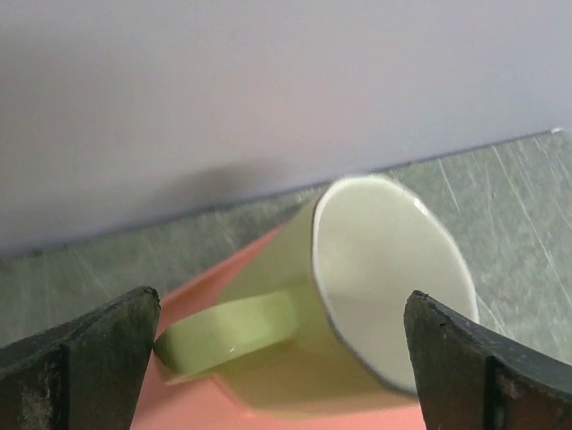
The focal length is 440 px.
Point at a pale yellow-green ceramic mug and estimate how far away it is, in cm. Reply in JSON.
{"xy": [299, 342], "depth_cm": 14.0}
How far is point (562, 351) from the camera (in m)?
0.43
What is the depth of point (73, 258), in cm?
20.6
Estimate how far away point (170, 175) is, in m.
0.22
